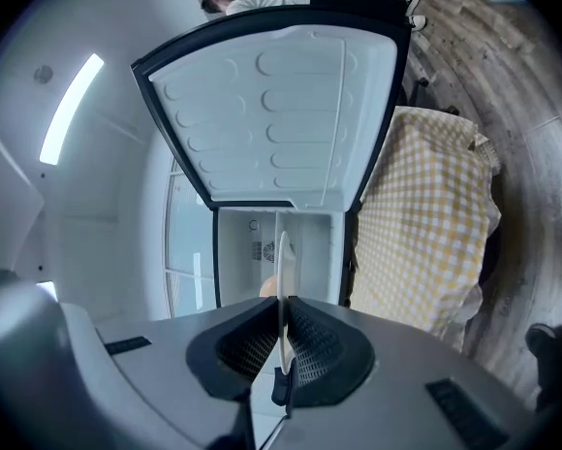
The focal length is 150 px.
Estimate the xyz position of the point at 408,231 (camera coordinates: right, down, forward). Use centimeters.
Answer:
(23.2, 1.1, 21.6)

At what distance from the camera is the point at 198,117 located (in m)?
0.228

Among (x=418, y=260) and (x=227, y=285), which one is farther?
(x=227, y=285)

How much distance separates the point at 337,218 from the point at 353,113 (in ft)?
1.270

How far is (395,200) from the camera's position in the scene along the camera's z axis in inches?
10.16

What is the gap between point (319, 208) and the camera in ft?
1.280

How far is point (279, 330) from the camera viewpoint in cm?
9.9

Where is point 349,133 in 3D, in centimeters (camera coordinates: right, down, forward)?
(12.0, -16.2, 22.0)

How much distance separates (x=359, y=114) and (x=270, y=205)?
1.011 feet

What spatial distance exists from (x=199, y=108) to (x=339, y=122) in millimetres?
257

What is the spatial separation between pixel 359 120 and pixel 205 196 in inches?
16.60

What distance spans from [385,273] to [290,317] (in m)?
0.301

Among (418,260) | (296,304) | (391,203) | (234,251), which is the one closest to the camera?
(296,304)

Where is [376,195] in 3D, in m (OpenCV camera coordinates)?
(0.253, -0.079, 0.344)

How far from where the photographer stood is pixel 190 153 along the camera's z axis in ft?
0.979

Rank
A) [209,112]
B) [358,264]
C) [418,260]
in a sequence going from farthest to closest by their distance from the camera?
1. [358,264]
2. [209,112]
3. [418,260]

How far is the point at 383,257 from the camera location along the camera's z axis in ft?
0.989

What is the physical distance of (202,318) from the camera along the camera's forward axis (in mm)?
64

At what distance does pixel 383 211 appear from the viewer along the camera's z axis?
0.311 meters

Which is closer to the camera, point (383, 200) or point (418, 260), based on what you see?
point (418, 260)

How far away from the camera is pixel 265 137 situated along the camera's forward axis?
26.0 cm

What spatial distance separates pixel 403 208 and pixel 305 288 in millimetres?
567

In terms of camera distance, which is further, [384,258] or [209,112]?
[384,258]
